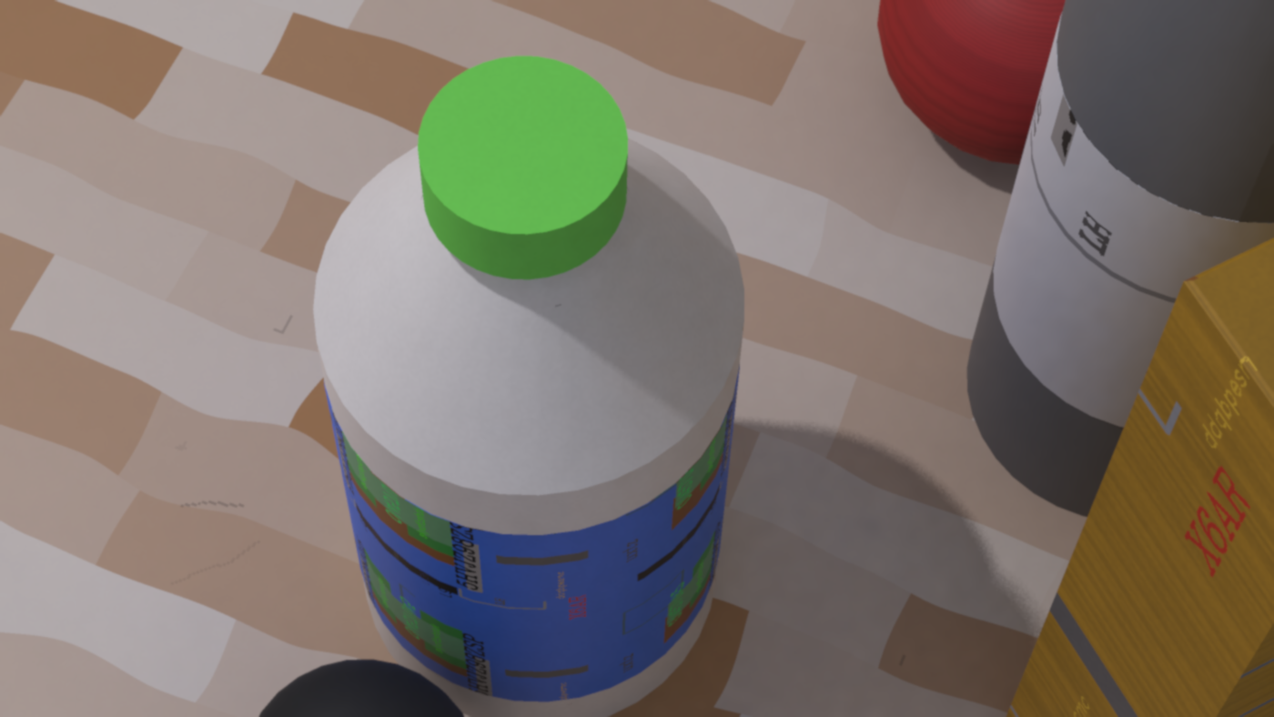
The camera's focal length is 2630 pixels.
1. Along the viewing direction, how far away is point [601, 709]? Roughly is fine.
490 millimetres.
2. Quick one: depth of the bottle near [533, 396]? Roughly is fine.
392 millimetres.
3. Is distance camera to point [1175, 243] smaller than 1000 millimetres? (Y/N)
Y.
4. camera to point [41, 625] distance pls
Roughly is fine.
501 millimetres.
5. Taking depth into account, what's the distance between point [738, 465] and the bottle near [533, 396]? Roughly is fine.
133 millimetres.
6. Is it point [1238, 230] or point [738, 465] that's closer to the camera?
Point [1238, 230].
